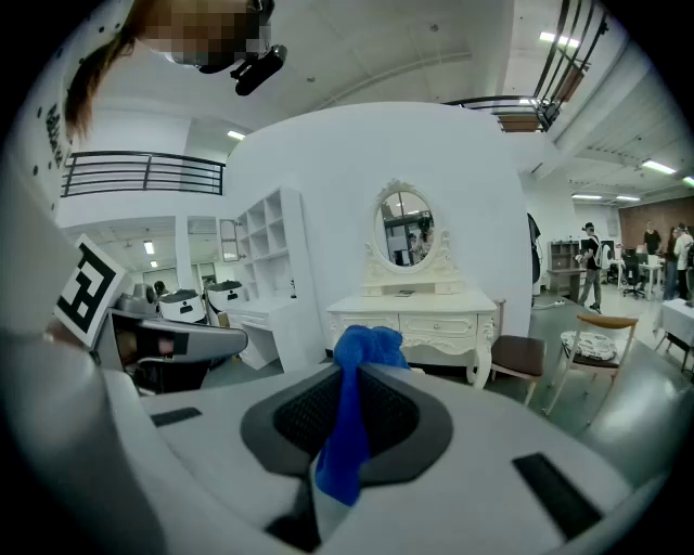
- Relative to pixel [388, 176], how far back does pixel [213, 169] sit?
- About 1.32 m further away.
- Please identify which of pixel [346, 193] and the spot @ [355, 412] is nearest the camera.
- The spot @ [355, 412] is in front.
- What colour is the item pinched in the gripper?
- The item in the gripper is blue.
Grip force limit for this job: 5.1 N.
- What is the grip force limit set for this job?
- 5.1 N
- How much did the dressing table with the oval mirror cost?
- Can't tell from the photo.
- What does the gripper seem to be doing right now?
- It seems to be holding a soft, crumpled item between its jaws in front of a dressing table.
